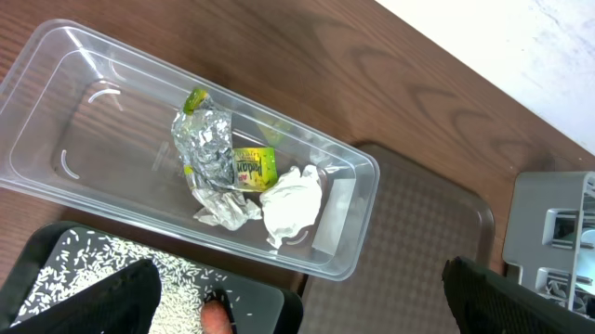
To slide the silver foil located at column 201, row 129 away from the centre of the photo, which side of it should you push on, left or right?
Right.
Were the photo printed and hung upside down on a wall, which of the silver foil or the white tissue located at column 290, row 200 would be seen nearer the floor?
The silver foil.
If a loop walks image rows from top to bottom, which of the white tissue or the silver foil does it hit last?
The white tissue.
